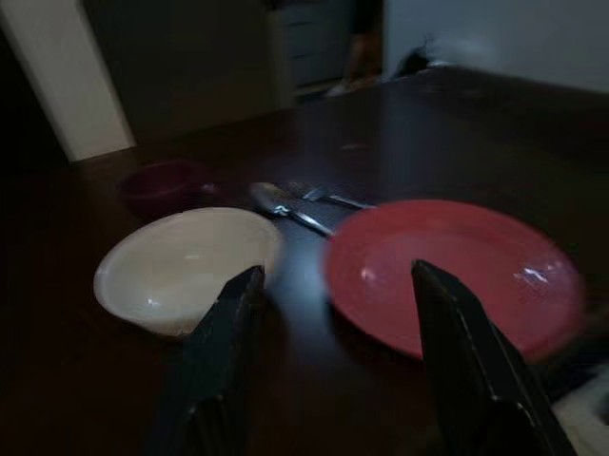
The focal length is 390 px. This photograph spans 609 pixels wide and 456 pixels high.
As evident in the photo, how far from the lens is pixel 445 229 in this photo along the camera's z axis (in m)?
0.38

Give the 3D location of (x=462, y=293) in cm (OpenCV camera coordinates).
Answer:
(3.5, 1.5, 8.7)

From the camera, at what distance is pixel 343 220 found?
1.423 ft

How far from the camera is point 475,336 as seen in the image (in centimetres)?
7.5

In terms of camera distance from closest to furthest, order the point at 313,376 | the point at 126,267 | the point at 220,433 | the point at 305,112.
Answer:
1. the point at 220,433
2. the point at 313,376
3. the point at 126,267
4. the point at 305,112

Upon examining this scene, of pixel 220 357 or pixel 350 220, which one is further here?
pixel 350 220

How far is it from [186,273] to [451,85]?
776 millimetres

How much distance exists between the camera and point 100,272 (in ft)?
1.05

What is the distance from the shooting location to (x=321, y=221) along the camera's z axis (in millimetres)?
436

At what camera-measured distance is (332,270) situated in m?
0.33

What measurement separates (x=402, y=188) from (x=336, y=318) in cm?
23.5

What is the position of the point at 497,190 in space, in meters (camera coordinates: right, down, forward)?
(0.223, -0.043, 0.456)

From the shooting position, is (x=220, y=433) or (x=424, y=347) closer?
(x=220, y=433)

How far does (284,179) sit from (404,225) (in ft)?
0.70

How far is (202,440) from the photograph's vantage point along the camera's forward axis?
6.5 centimetres

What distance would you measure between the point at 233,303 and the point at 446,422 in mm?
52

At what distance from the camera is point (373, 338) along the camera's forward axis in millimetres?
284

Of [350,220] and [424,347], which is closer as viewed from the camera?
[424,347]

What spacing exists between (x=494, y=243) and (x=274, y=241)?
202 mm

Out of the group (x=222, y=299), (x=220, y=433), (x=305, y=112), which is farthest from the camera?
(x=305, y=112)

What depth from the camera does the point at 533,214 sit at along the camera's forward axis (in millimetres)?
400

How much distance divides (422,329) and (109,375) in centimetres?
26.3

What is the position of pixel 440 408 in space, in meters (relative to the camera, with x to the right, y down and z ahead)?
(0.029, 0.040, 0.085)
